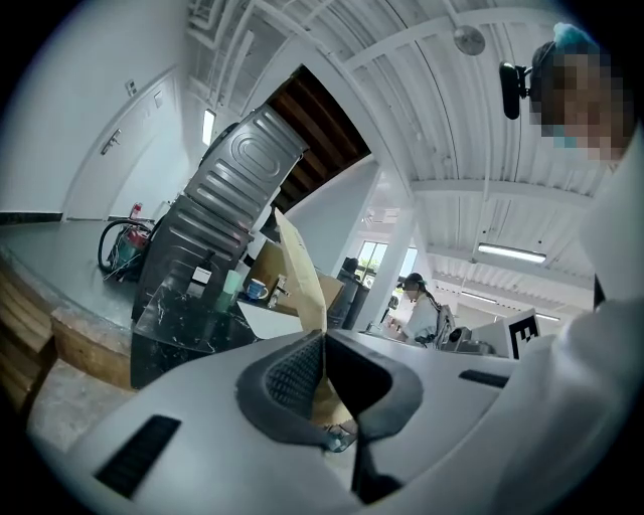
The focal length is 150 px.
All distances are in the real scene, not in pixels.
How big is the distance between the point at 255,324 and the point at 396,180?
81.88 inches

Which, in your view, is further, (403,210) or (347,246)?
(403,210)

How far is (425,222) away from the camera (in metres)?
2.507

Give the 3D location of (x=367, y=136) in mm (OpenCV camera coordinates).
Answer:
(477, -1274, 1310)

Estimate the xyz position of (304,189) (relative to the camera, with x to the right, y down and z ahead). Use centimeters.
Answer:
(-26.9, -101.2, 214.2)

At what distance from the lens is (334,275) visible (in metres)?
1.422

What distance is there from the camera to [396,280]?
6.248ft

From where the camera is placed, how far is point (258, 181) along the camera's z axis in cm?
86.5

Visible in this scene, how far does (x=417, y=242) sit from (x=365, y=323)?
2.014 metres

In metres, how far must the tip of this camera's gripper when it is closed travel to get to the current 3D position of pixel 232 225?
0.933

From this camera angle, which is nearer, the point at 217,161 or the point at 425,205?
the point at 217,161

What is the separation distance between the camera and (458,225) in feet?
6.725

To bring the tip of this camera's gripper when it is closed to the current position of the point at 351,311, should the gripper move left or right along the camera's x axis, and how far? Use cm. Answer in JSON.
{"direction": "right", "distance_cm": 38.9}

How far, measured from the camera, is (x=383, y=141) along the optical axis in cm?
127.8

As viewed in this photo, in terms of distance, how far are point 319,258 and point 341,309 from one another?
71.2cm

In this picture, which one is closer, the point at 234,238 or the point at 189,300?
the point at 189,300

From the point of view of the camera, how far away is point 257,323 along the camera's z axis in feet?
1.531

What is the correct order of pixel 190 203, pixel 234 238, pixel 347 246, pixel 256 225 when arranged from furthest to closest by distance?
1. pixel 347 246
2. pixel 256 225
3. pixel 234 238
4. pixel 190 203

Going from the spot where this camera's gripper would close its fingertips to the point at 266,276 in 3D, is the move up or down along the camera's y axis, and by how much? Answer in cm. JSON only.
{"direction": "down", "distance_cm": 7.6}

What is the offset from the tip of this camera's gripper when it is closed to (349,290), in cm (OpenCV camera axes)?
(32.2, 34.8, 168.6)

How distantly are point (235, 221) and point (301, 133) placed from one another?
1448 millimetres

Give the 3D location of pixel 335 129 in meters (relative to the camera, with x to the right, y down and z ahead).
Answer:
(0.150, -1.457, 1.418)

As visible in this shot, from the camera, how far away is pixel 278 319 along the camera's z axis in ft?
2.060

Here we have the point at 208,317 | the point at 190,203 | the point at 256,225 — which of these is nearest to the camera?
the point at 208,317

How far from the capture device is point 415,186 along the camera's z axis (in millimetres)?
1782

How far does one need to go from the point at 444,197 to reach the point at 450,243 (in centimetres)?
134.1

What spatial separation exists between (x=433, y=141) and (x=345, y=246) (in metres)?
1.527
